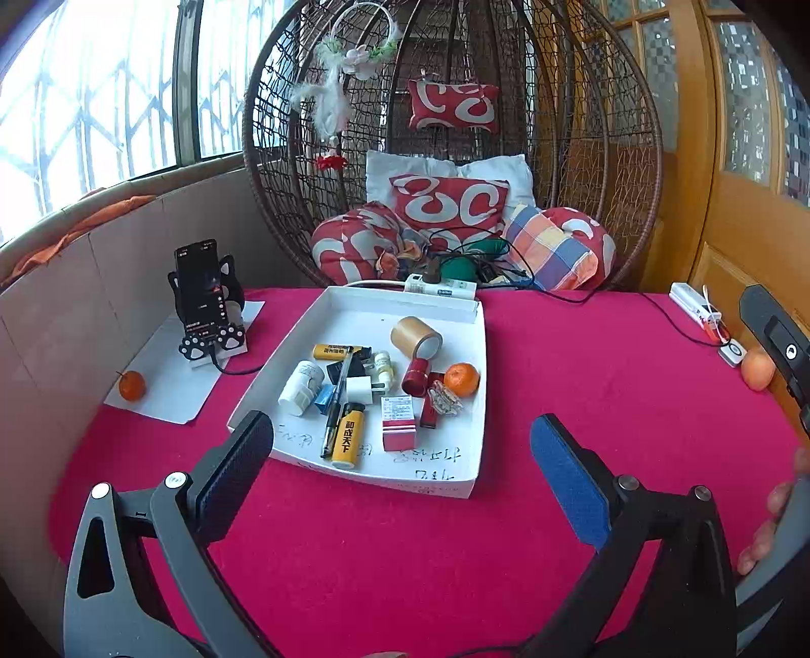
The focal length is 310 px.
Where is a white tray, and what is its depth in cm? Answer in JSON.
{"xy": [443, 464], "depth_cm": 28.8}
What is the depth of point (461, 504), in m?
0.251
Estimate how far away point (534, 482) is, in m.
0.264
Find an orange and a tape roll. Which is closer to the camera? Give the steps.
Orange: pixel (462, 378), depth ≈ 34.6 cm
Tape roll: pixel (414, 339), depth ≈ 38.4 cm
Depths: 34.6 < 38.4
Closer to the camera: orange
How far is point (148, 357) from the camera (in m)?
0.399
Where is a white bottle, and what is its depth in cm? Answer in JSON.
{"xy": [302, 387], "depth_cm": 33.9}
